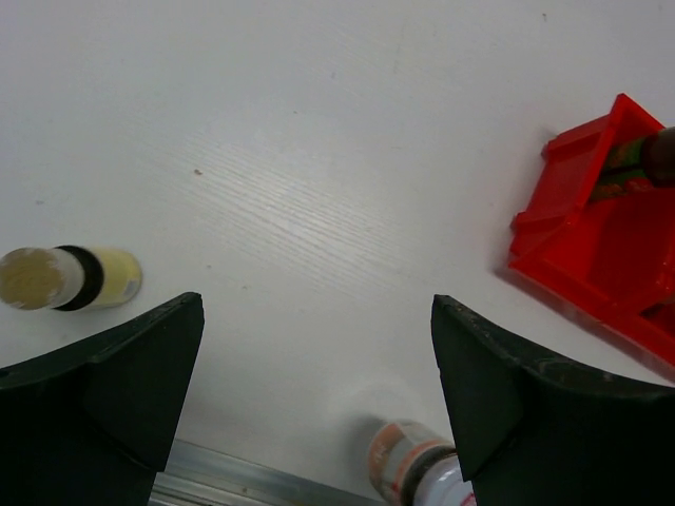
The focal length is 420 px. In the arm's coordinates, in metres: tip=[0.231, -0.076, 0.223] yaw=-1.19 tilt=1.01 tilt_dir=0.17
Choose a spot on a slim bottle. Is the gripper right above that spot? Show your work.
Slim bottle: at (638, 166)
Spot straight below the gripper: (245, 298)
Error right in the image ≈ 0.331 m
Error up in the image ≈ 0.117 m
Image right, in the arm's axes = (cos(yaw), sin(yaw)) = (cos(-1.19), sin(-1.19)) = (0.372, -0.928)
Image up, in the arm's axes = (-sin(yaw), cos(yaw)) = (0.928, 0.372)
Move = error right · image right + error up · image up = 0.331 · (0.372, -0.928) + 0.117 · (0.928, 0.372) = (0.232, -0.264) m
Goal = tip + move = (0.231, -0.076) + (0.232, -0.264) = (0.463, -0.340) m
Length of the move = √(0.232² + (-0.264)²) = 0.351 m
Lined up (within 0.02 m)? 0.351 ≥ 0.02, so no
